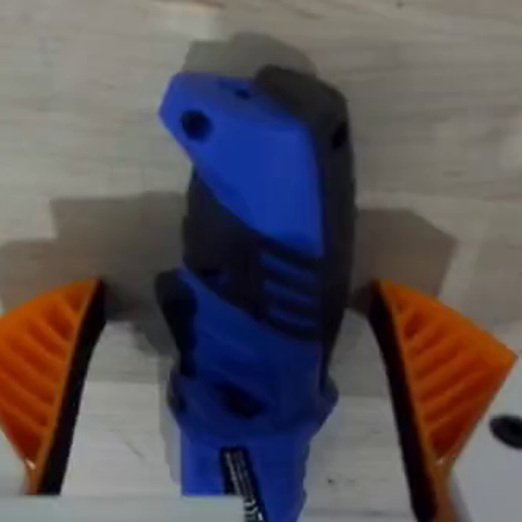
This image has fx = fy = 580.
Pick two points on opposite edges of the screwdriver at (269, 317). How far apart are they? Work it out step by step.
Real span ≈ 5.9 cm
Edge pixels: (163, 314), (342, 320)
Span in pixels = √((342 − 163)² + (320 − 314)²) = 179 px
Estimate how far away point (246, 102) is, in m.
0.17
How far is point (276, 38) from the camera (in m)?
0.16
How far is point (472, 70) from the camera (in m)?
0.16
